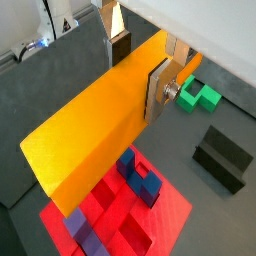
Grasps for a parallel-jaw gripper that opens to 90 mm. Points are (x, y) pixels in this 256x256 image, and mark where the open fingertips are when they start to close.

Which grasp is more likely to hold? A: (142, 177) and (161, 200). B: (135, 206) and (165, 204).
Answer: A

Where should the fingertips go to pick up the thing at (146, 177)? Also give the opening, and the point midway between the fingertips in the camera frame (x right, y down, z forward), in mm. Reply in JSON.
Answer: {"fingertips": [[140, 179], [160, 202]], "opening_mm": 53, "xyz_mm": [52, 95, 321]}

